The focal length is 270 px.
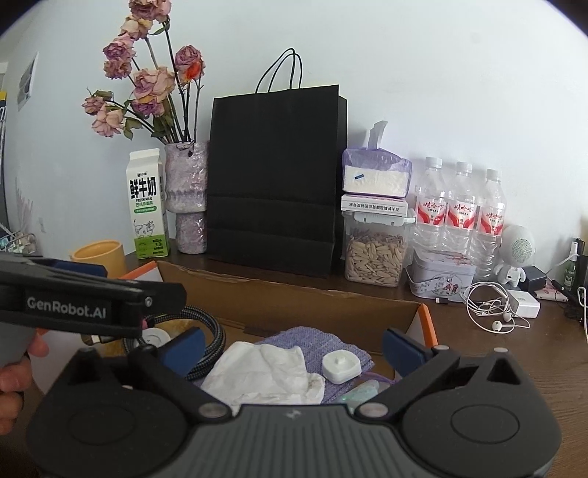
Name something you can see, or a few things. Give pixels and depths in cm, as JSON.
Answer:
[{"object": "purple cloth", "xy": [323, 346], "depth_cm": 22.1}, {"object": "crumpled white tissue", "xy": [265, 371], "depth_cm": 17.1}]

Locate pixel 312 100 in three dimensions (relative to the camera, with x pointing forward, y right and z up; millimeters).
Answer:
(384, 29, 266)

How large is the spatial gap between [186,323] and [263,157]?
1.019 feet

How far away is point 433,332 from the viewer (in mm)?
199

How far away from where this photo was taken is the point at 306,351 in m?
0.213

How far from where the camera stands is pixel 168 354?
9.0 centimetres

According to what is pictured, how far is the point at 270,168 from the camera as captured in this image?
0.449 meters

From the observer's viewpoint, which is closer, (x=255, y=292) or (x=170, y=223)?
(x=255, y=292)

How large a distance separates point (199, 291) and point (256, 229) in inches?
7.98

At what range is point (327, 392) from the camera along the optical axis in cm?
16.7

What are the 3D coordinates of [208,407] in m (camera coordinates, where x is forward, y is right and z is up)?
(0.056, -0.020, -0.034)

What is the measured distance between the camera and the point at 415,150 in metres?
0.454

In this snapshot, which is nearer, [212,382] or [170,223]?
[212,382]

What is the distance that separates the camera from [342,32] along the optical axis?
0.404 meters

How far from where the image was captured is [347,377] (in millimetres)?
178

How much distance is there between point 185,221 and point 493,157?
651 mm

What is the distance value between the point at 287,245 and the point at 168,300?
13.68 inches

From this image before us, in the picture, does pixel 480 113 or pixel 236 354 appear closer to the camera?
pixel 236 354
